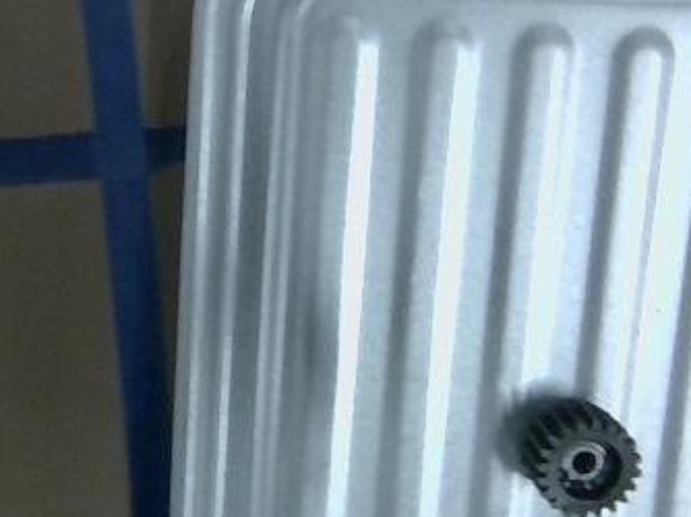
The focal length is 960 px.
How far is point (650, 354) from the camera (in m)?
0.203
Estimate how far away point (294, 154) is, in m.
0.196
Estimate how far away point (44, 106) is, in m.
0.196
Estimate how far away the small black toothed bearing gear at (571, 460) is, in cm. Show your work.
Physical size ~ 2.0 cm
Edges: (541, 491), (613, 419)
Size in the image = sqrt((613 - 541)**2 + (491 - 419)**2) = 102 px
Distance from the camera = focal length * physical size / size in the image = 960 * 2.0 / 102 = 18.8 cm
